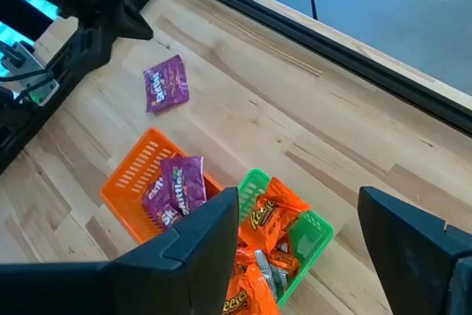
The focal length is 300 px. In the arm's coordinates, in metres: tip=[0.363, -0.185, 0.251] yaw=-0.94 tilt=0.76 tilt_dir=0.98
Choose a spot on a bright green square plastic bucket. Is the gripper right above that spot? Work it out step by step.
Bright green square plastic bucket: at (312, 231)
Where the gripper would land: (356, 239)
Gap right in the image ≈ -0.045 m
Gap up in the image ≈ 0.008 m
Image right, in the arm's axes = (cos(yaw), sin(yaw)) = (cos(-0.94), sin(-0.94)) = (0.590, -0.808)
Image up, in the arm's axes = (-sin(yaw), cos(yaw)) = (0.808, 0.590)
Move = gap right × image right + gap up × image up = -0.045 × (0.590, -0.808) + 0.008 × (0.808, 0.590) = (-0.020, 0.041) m
Goal = tip + move = (0.363, -0.185) + (-0.020, 0.041) = (0.343, -0.144) m
Distance to move = √((-0.020)² + 0.041²) = 0.046 m
Lined up (within 0.02 m)? 0.046 ≥ 0.02, so no
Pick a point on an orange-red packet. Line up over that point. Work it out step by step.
Orange-red packet: at (271, 220)
Where the gripper would land: (356, 239)
Gap right in the image ≈ -0.079 m
Gap up in the image ≈ 0.017 m
Image right, in the arm's axes = (cos(yaw), sin(yaw)) = (cos(-0.94), sin(-0.94)) = (0.590, -0.808)
Image up, in the arm's axes = (-sin(yaw), cos(yaw)) = (0.808, 0.590)
Move = gap right × image right + gap up × image up = -0.079 × (0.590, -0.808) + 0.017 × (0.808, 0.590) = (-0.033, 0.074) m
Goal = tip + move = (0.363, -0.185) + (-0.033, 0.074) = (0.330, -0.111) m
Distance to move = √((-0.033)² + 0.074²) = 0.081 m
Lined up already (within 0.02 m)? 0.081 ≥ 0.02, so no
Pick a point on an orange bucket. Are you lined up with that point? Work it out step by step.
Orange bucket: at (130, 180)
Where the gripper would land: (356, 239)
Gap right in the image ≈ -0.291 m
Gap up in the image ≈ 0.079 m
Image right, in the arm's axes = (cos(yaw), sin(yaw)) = (cos(-0.94), sin(-0.94)) = (0.590, -0.808)
Image up, in the arm's axes = (-sin(yaw), cos(yaw)) = (0.808, 0.590)
Move = gap right × image right + gap up × image up = -0.291 × (0.590, -0.808) + 0.079 × (0.808, 0.590) = (-0.108, 0.282) m
Goal = tip + move = (0.363, -0.185) + (-0.108, 0.282) = (0.255, 0.097) m
Distance to move = √((-0.108)² + 0.282²) = 0.302 m
Lined up (within 0.02 m)? 0.302 ≥ 0.02, so no
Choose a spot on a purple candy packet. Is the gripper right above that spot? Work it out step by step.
Purple candy packet: at (168, 92)
Where the gripper would land: (356, 239)
Gap right in the image ≈ -0.270 m
Gap up in the image ≈ 0.225 m
Image right, in the arm's axes = (cos(yaw), sin(yaw)) = (cos(-0.94), sin(-0.94)) = (0.590, -0.808)
Image up, in the arm's axes = (-sin(yaw), cos(yaw)) = (0.808, 0.590)
Move = gap right × image right + gap up × image up = -0.270 × (0.590, -0.808) + 0.225 × (0.808, 0.590) = (0.023, 0.351) m
Goal = tip + move = (0.363, -0.185) + (0.023, 0.351) = (0.386, 0.166) m
Distance to move = √(0.023² + 0.351²) = 0.352 m
Lined up (within 0.02 m)? 0.352 ≥ 0.02, so no
